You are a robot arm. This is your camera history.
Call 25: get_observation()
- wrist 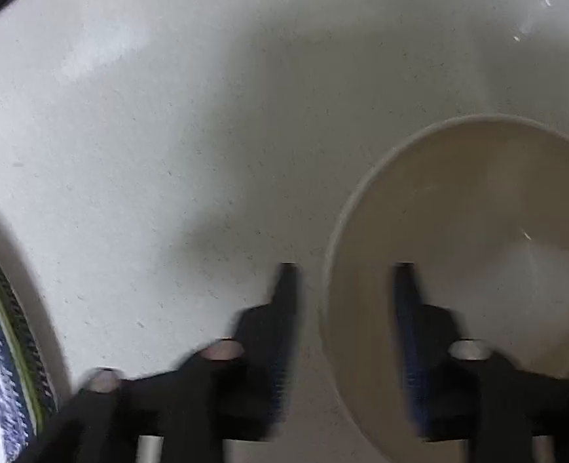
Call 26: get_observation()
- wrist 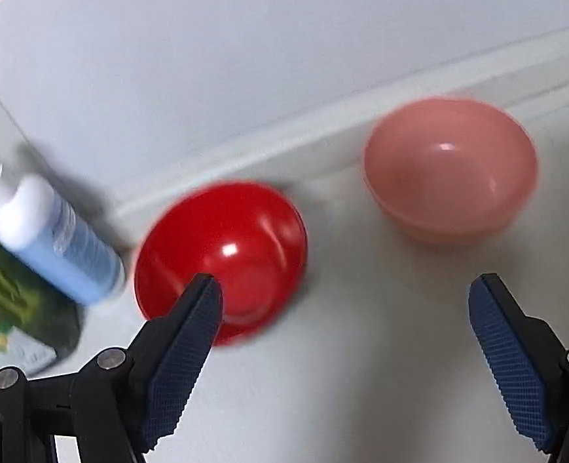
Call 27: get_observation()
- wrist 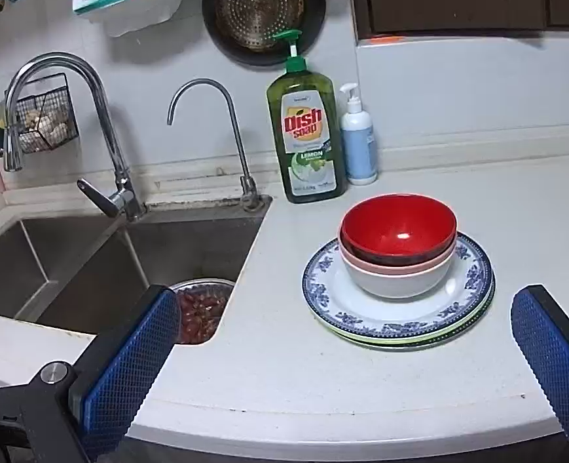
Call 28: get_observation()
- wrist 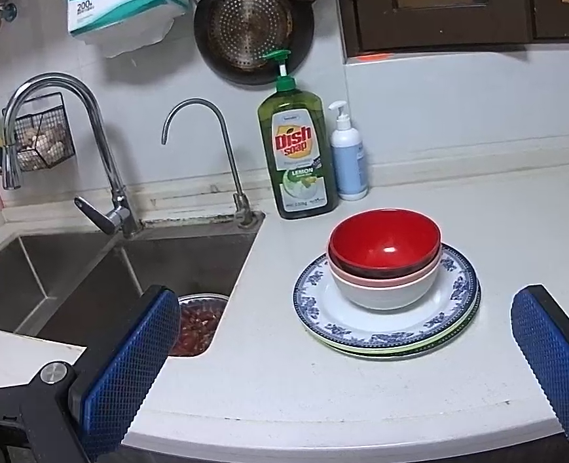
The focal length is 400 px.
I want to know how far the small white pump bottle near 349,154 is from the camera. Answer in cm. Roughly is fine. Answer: 67 cm
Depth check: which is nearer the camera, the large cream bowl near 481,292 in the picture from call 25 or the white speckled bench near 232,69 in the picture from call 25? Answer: the large cream bowl
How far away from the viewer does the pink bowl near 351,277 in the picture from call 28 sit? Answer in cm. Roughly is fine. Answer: 39 cm
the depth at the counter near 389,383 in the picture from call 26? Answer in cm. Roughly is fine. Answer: 23 cm
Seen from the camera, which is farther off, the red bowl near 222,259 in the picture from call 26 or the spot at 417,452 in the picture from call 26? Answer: the red bowl near 222,259 in the picture from call 26
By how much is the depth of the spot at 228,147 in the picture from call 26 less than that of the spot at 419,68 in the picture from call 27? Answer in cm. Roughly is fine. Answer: 32 cm
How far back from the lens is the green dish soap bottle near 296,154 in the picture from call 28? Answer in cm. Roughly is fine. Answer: 63 cm
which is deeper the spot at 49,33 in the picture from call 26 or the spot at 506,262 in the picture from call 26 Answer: the spot at 506,262 in the picture from call 26
